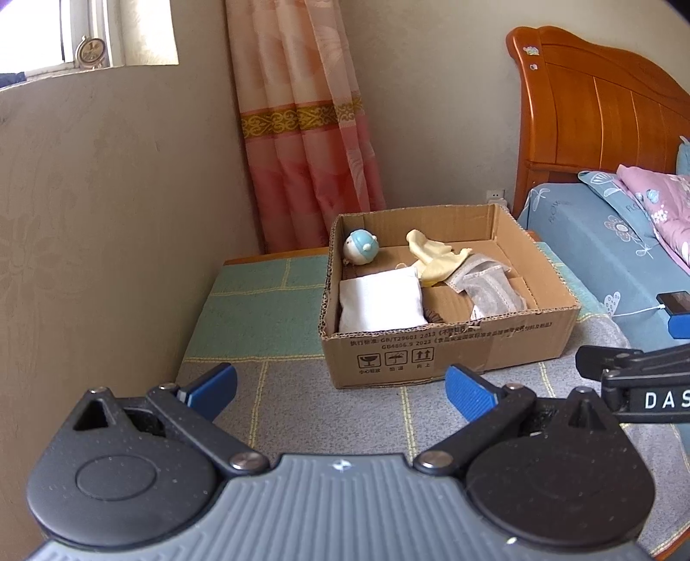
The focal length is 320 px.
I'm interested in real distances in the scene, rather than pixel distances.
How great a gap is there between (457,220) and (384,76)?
80.7cm

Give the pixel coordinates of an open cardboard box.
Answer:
(448,350)

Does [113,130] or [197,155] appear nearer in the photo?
[113,130]

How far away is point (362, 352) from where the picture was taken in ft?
0.906

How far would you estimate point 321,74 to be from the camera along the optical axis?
63.6 centimetres

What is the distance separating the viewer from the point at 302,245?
843 millimetres

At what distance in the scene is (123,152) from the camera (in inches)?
11.06

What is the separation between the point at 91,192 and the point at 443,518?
13.96 inches

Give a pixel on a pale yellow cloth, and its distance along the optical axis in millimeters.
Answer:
(431, 259), 409 millimeters

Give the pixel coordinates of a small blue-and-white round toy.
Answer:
[361,253]

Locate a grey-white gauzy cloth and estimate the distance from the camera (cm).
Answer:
[487, 289], 34.4 cm

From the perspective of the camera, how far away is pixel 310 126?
69.2cm

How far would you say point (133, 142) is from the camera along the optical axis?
29.8 cm

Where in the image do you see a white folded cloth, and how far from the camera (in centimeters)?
(379, 304), 35.9 centimeters

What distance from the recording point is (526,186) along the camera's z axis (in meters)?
1.017

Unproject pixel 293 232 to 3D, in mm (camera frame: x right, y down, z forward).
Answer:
(-127, -150, 828)

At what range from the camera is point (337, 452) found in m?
0.261

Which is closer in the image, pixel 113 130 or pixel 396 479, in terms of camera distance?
pixel 396 479

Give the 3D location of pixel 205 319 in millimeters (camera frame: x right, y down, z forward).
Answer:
(-189, 41, 420)

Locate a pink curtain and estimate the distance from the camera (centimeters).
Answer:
[302,130], 69.6 centimeters

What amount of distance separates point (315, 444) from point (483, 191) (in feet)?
4.098

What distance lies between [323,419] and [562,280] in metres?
0.285

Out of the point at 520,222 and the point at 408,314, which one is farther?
the point at 520,222
